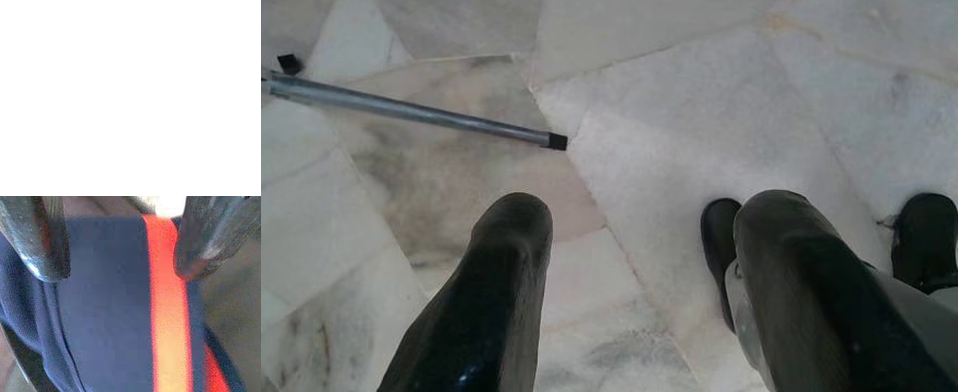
Operator: Depth of the navy garment at [107, 337] from the viewer?
A. 24.6 centimeters
B. 49.1 centimeters
C. 97.8 centimeters
D. 12.4 centimeters
Robot: D
Operator: The point at [206, 221] or the point at [144, 327]: which one is nearer the camera?
A. the point at [144, 327]
B. the point at [206, 221]
Robot: B
Operator: What's the depth of the point at [173, 381] in this frame?
A. 34.7 centimeters
B. 20.1 centimeters
C. 11.6 centimeters
D. 6.7 centimeters
Robot: C
Operator: Which object, the point at [21, 203] or the point at [146, 344], has more distance to the camera?
A. the point at [146, 344]
B. the point at [21, 203]
Robot: A
Operator: Depth of the point at [208, 272] from the viewer?
A. 13.8 centimeters
B. 28.5 centimeters
C. 9.6 centimeters
D. 19.9 centimeters
Robot: C
